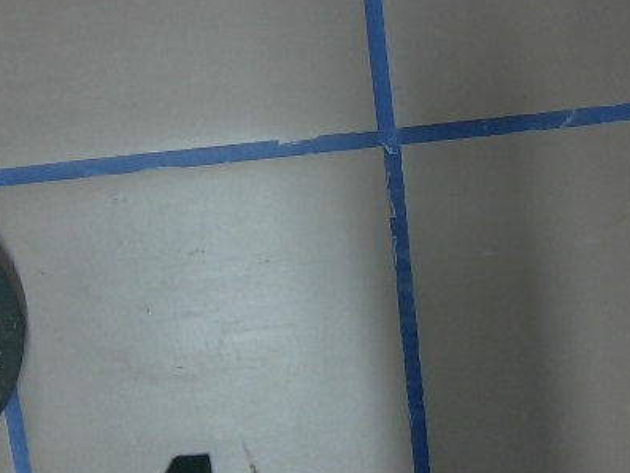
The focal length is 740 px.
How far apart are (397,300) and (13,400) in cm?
23.9

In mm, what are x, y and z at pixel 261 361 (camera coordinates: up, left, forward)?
(-75, 32, 451)

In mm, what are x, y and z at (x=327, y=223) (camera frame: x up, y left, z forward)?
(8, -8, 432)

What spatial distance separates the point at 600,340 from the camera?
0.436 m

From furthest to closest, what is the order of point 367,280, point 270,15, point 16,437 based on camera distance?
1. point 16,437
2. point 367,280
3. point 270,15

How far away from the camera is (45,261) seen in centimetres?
44.6

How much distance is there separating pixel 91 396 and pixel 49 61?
19.9 cm

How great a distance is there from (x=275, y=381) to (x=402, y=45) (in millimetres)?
213

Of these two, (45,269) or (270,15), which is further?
(45,269)

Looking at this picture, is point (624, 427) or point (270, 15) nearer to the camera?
point (270, 15)

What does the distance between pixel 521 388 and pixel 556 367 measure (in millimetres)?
25

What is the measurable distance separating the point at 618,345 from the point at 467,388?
0.312ft

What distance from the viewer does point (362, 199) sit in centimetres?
42.8

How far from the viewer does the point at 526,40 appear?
1.328 feet

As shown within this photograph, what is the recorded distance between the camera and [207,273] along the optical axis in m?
0.442

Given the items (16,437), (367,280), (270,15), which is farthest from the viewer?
(16,437)

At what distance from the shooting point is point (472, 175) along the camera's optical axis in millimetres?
422

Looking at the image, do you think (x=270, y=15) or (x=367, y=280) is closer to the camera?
(x=270, y=15)

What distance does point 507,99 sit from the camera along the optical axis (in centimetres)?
41.2

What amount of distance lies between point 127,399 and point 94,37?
8.43 inches

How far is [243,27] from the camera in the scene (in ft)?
1.356

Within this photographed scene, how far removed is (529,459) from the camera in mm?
454

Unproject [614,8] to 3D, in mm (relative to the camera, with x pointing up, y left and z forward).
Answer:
(128, -169, 398)
